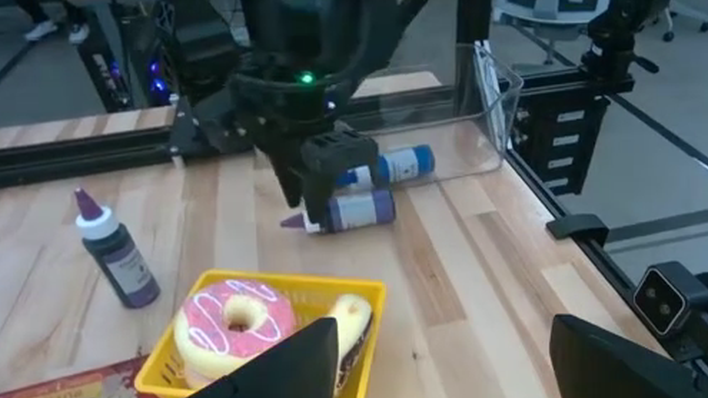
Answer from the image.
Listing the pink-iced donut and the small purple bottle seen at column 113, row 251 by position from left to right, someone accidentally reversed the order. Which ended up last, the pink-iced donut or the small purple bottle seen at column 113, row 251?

The small purple bottle

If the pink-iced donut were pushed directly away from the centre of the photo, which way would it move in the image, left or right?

Left

